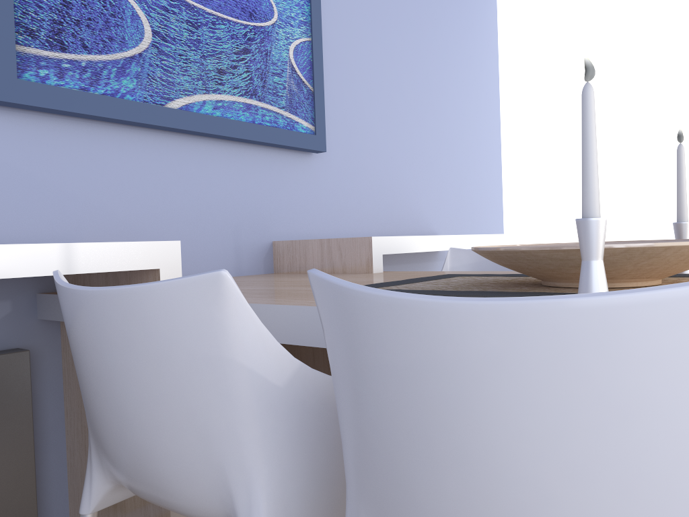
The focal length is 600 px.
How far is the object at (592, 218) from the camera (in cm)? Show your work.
Edges: (587, 58), (593, 292)
Physical size ≈ 32.4 cm
Apparent size = √((593 − 587)² + (292 − 58)²) = 234 px
Distance from the camera = focal length × physical size / apparent size = 600 × 32.4 / 234 = 83.1 cm
